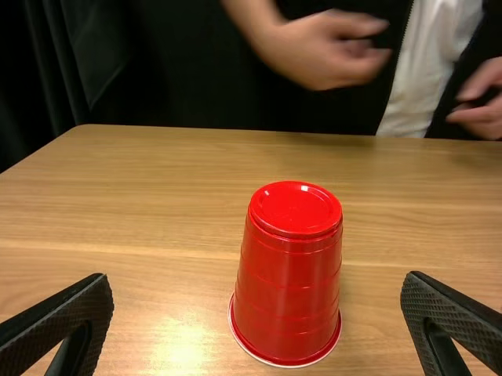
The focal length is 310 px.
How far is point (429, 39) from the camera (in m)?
0.546
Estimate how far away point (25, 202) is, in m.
0.390
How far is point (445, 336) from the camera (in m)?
0.066
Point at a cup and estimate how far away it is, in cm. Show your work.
Location: (285, 317)
Opposite edges: (238, 274), (339, 274)
Size in pixels = 339 - 238 = 101 px
Actual size ≈ 7.0 cm
Depth = focal length · actual size / size in pixels = 310 · 7.0 / 101 = 21.5 cm
